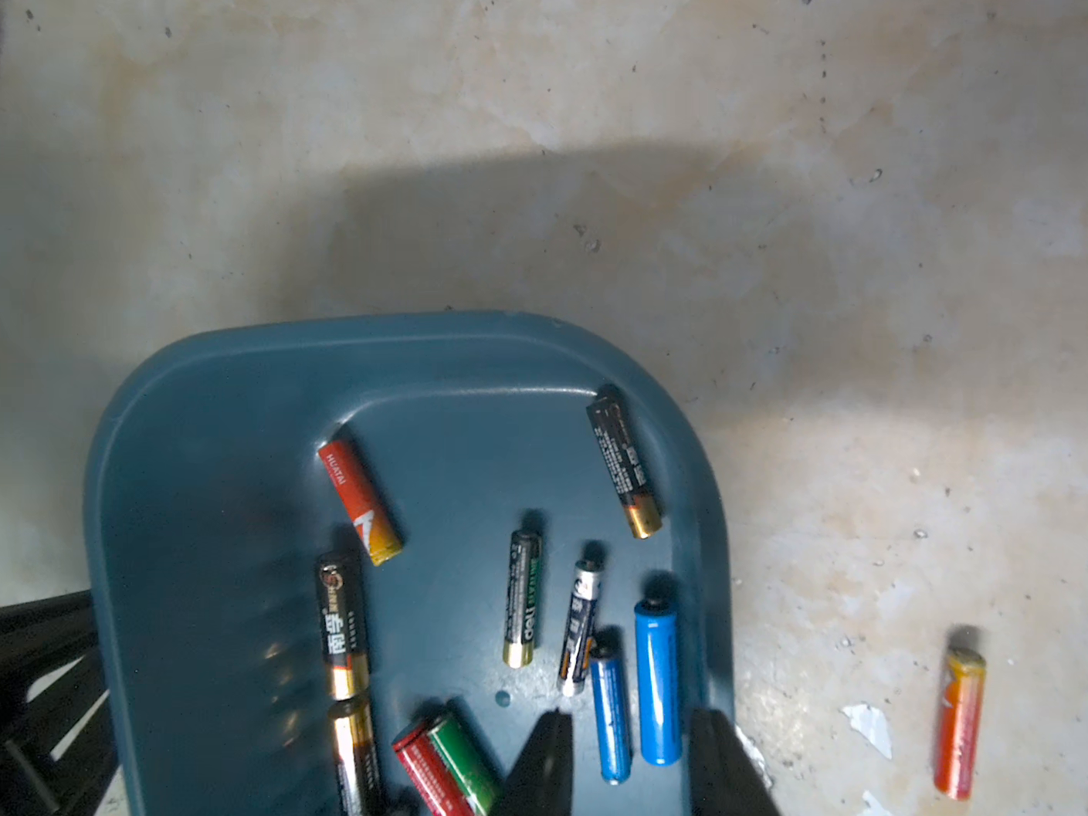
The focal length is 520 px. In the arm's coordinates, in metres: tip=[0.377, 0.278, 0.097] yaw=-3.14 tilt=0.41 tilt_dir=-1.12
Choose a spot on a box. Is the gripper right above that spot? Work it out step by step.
Box: pixel (188, 441)
Where the gripper would land: (653, 585)
Error right in the picture ≈ -0.122 m
Error up in the picture ≈ 0.046 m
Picture right, in the arm's axes = (cos(yaw), sin(yaw)) = (cos(-3.14), sin(-3.14)) = (-1.000, -0.002)
Picture up, in the arm's axes = (-sin(yaw), cos(yaw)) = (0.002, -1.000)
Move = error right · picture right + error up · picture up = -0.122 · (-1.000, -0.002) + 0.046 · (0.002, -1.000) = (0.122, -0.046) m
New position = tip + move = (0.377, 0.278) + (0.122, -0.046) = (0.499, 0.232) m
Distance to move = √(0.122² + (-0.046)²) = 0.130 m
Lined up (within 0.02 m)? 0.130 ≥ 0.02, so no
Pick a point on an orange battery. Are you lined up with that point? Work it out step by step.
Orange battery: pixel (960, 721)
Where the gripper would land: (653, 585)
Error right in the picture ≈ 0.093 m
Error up in the picture ≈ -0.032 m
Picture right, in the arm's axes = (cos(yaw), sin(yaw)) = (cos(-3.14), sin(-3.14)) = (-1.000, -0.002)
Picture up, in the arm's axes = (-sin(yaw), cos(yaw)) = (0.002, -1.000)
Move = error right · picture right + error up · picture up = 0.093 · (-1.000, -0.002) + (-0.032) · (0.002, -1.000) = (-0.093, 0.032) m
New position = tip + move = (0.377, 0.278) + (-0.093, 0.032) = (0.284, 0.310) m
Distance to move = √((-0.093)² + 0.032²) = 0.098 m
Lined up (within 0.02 m)? 0.098 ≥ 0.02, so no
